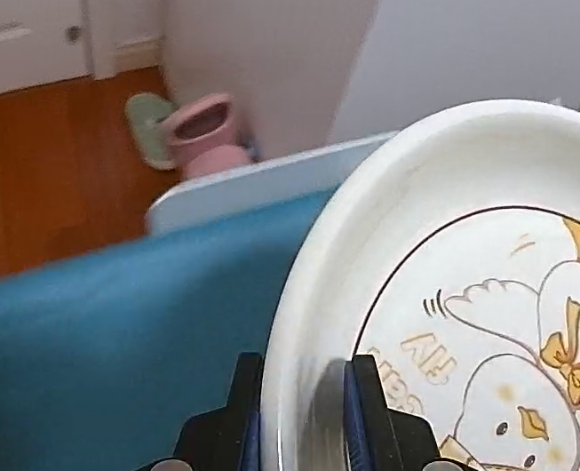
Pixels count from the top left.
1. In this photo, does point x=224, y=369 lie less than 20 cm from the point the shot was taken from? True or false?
False
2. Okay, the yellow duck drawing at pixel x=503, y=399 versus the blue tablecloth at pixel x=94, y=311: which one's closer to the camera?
The yellow duck drawing
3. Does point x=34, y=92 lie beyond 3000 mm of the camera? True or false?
False
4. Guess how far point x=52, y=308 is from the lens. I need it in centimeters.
32.8 cm
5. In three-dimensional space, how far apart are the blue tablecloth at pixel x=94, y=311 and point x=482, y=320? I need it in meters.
0.255 m
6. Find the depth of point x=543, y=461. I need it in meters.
0.149 m
